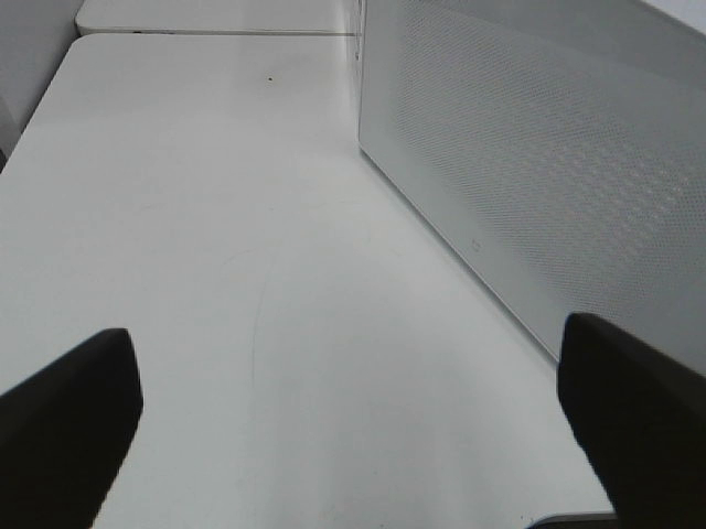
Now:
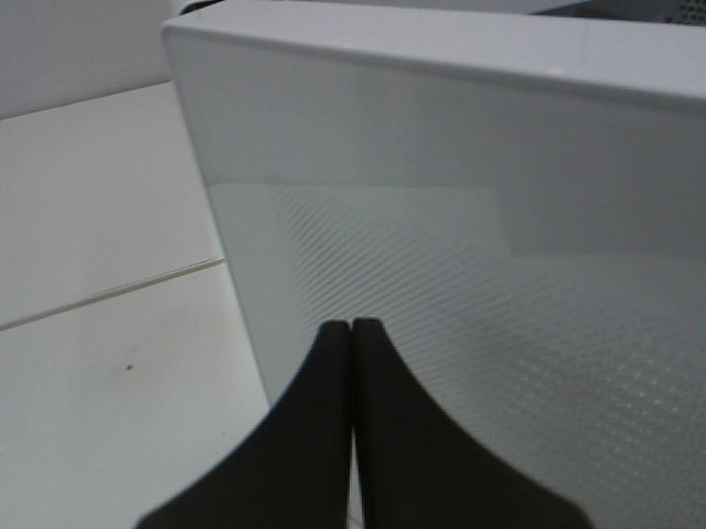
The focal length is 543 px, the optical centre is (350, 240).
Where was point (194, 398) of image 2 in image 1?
[308, 106]
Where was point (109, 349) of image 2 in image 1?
[258, 66]
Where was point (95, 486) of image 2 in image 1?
[247, 131]
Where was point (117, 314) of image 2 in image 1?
[263, 47]
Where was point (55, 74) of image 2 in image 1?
out of view
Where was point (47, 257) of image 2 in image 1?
out of view
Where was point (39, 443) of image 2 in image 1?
[214, 103]
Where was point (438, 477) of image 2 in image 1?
on the gripper
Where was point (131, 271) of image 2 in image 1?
[275, 22]
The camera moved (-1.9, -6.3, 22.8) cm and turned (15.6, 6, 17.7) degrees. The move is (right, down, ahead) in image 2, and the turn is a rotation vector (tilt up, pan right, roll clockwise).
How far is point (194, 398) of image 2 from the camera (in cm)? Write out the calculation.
In image 1: (308, 106)
Lens distortion: small
Without the rotation = (308, 106) rotated by (-15.6, -6, -17.7) degrees = (236, 281)
Shift in y = 281 - 398 = -117 px
Pixels from centre = 281 - 240 = 41 px
Depth = (focal length * move down - pixels from centre * move ahead) / shift = (543 * (-6.3) - 41 * 22.8) / (-117) = (-3420.9 - 934.8) / (-117) = -4355.7 / (-117) = 37.2 cm
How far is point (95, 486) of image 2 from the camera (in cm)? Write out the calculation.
In image 1: (247, 131)
Lens distortion: small
Without the rotation = (247, 131) rotated by (-15.6, -6, -17.7) degrees = (182, 323)
Shift in y = 323 - 486 = -163 px
Pixels from centre = 323 - 240 = 83 px
Depth = (focal length * move down - pixels from centre * move ahead) / shift = (543 * (-6.3) - 83 * 22.8) / (-163) = (-3420.9 - 1892.4) / (-163) = -5313.3 / (-163) = 32.6 cm
